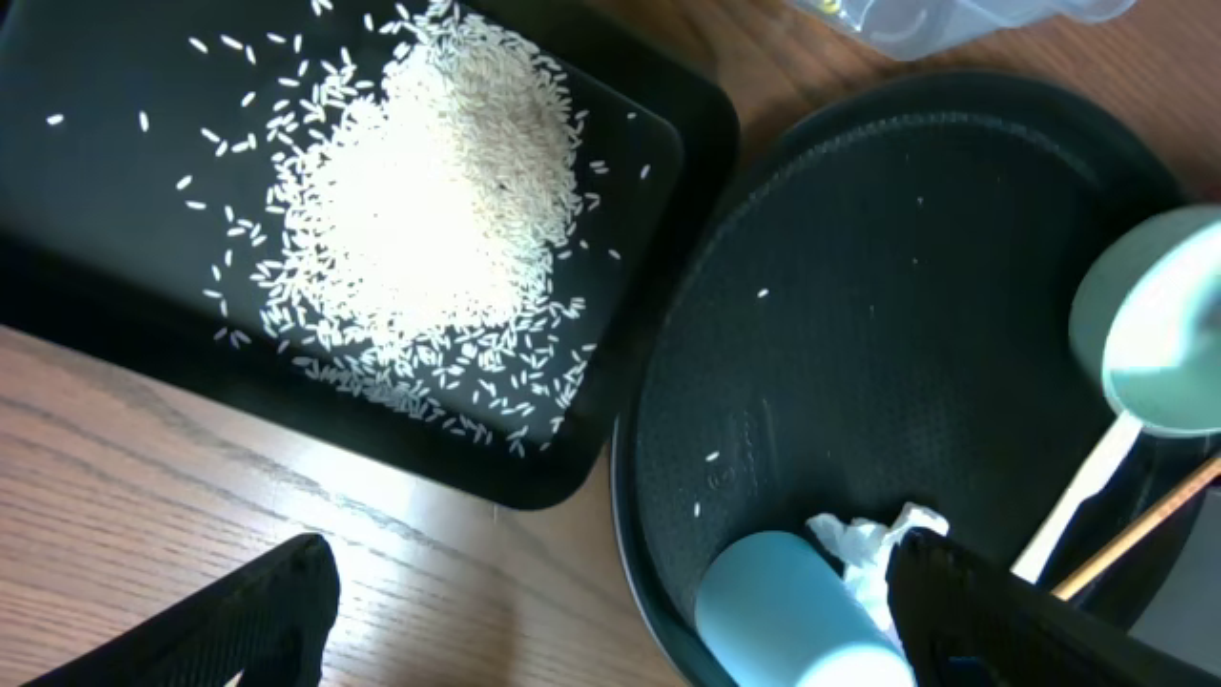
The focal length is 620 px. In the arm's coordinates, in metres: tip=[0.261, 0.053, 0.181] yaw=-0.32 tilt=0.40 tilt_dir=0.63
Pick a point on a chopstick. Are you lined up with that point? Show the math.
Chopstick: pixel (1193, 485)
Spot straight below the gripper: (512, 365)
Error right in the image ≈ 0.387 m
Error up in the image ≈ -0.079 m
Image right, in the arm's axes = (cos(yaw), sin(yaw)) = (cos(-0.32), sin(-0.32)) = (0.949, -0.315)
Image up, in the arm's axes = (-sin(yaw), cos(yaw)) = (0.315, 0.949)
Move = error right × image right + error up × image up = 0.387 × (0.949, -0.315) + (-0.079) × (0.315, 0.949) = (0.342, -0.197) m
Goal = tip + move = (0.261, 0.053) + (0.342, -0.197) = (0.603, -0.144) m
Distance to move = √(0.342² + (-0.197)²) = 0.395 m
Lined up (within 0.02 m)? 0.395 ≥ 0.02, so no
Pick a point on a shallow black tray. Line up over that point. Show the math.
Shallow black tray: pixel (107, 250)
Spot straight below the gripper: (512, 365)
Error right in the image ≈ -0.153 m
Error up in the image ≈ 0.049 m
Image right, in the arm's axes = (cos(yaw), sin(yaw)) = (cos(-0.32), sin(-0.32)) = (0.949, -0.315)
Image up, in the arm's axes = (-sin(yaw), cos(yaw)) = (0.315, 0.949)
Move = error right × image right + error up × image up = -0.153 × (0.949, -0.315) + 0.049 × (0.315, 0.949) = (-0.130, 0.095) m
Goal = tip + move = (0.261, 0.053) + (-0.130, 0.095) = (0.131, 0.148) m
Distance to move = √((-0.130)² + 0.095²) = 0.161 m
Lined up already (within 0.02 m)? 0.161 ≥ 0.02, so no
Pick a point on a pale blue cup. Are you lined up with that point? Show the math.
Pale blue cup: pixel (790, 636)
Spot straight below the gripper: (512, 365)
Error right in the image ≈ 0.100 m
Error up in the image ≈ -0.099 m
Image right, in the arm's axes = (cos(yaw), sin(yaw)) = (cos(-0.32), sin(-0.32)) = (0.949, -0.315)
Image up, in the arm's axes = (-sin(yaw), cos(yaw)) = (0.315, 0.949)
Move = error right × image right + error up × image up = 0.100 × (0.949, -0.315) + (-0.099) × (0.315, 0.949) = (0.064, -0.125) m
Goal = tip + move = (0.261, 0.053) + (0.064, -0.125) = (0.325, -0.072) m
Distance to move = √(0.064² + (-0.125)²) = 0.140 m
Lined up (within 0.02 m)? 0.140 ≥ 0.02, so no
